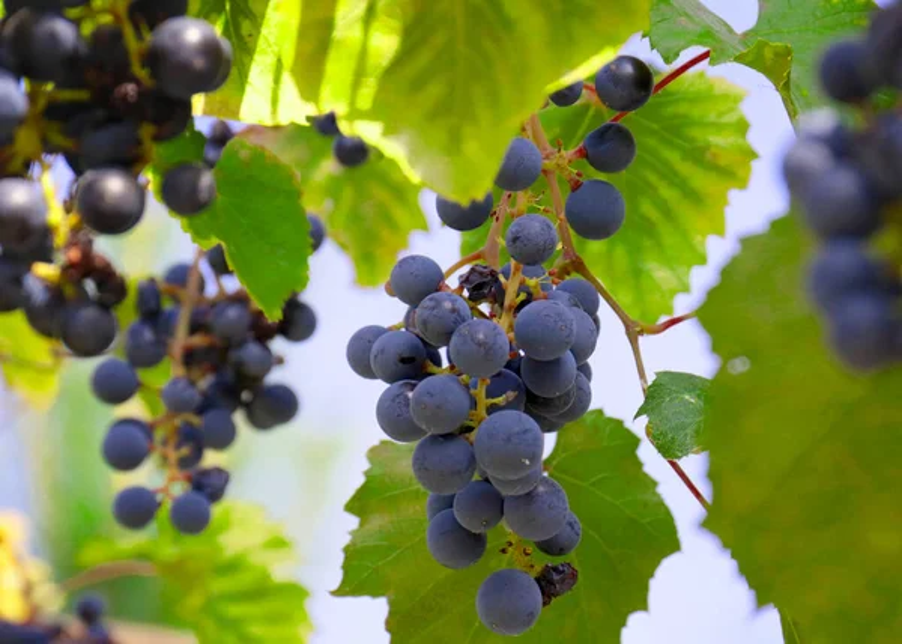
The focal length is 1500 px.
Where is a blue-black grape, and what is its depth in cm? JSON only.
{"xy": [508, 444], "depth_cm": 29.7}
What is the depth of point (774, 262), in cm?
23.6
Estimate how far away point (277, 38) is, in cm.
32.0
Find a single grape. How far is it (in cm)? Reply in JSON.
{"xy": [187, 57], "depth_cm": 27.2}
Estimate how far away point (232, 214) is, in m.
0.36
